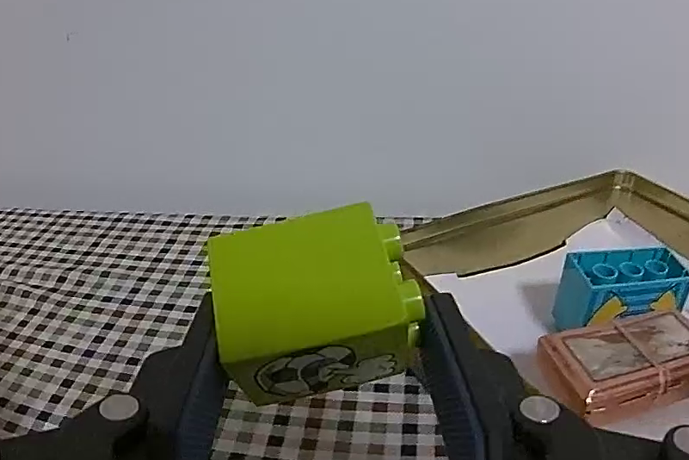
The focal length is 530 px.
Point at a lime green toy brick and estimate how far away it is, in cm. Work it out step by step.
Pixel: (302, 282)
Edges: (215, 327), (416, 282)
Span in the image = √((416 − 215)² + (327 − 282)²) = 206 px
Actual span ≈ 4.2 cm
Depth = focal length × actual span ÷ span in the image = 530 × 4.2 ÷ 206 = 10.8 cm
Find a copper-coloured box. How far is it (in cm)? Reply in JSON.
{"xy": [628, 356], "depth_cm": 16.4}
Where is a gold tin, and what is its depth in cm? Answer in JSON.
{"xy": [507, 219], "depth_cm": 28.6}
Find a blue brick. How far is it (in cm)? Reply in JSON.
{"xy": [618, 282], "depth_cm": 22.0}
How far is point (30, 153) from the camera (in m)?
0.397
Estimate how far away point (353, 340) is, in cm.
10.0
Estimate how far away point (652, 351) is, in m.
0.163
